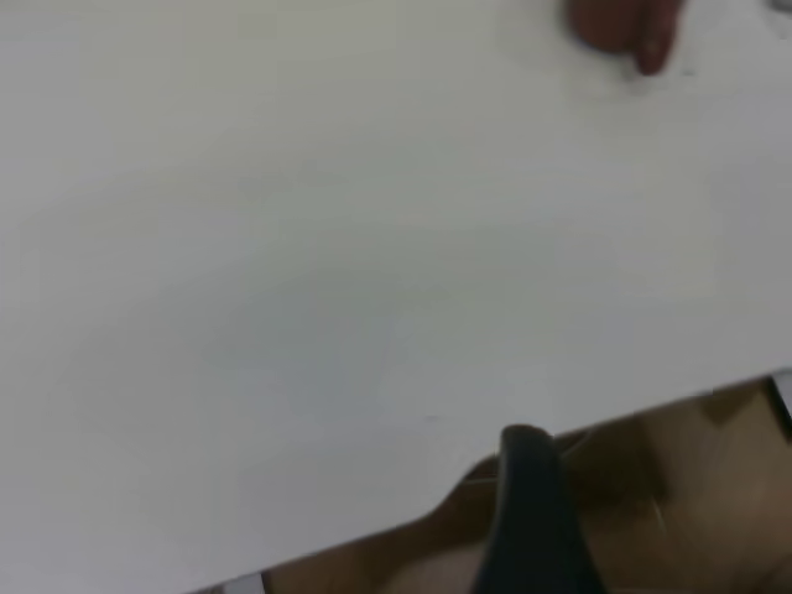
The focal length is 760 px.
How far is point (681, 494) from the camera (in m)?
1.23
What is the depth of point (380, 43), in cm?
57.4
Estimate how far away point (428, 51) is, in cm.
57.1
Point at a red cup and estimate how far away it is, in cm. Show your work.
Position in the image: (625, 25)
Opposite edges: (578, 37), (675, 37)
Size in the image = 675 − 578 = 97 px
True size ≈ 7.1 cm
Depth = focal length × true size ÷ size in the image = 760 × 7.1 ÷ 97 = 55.6 cm
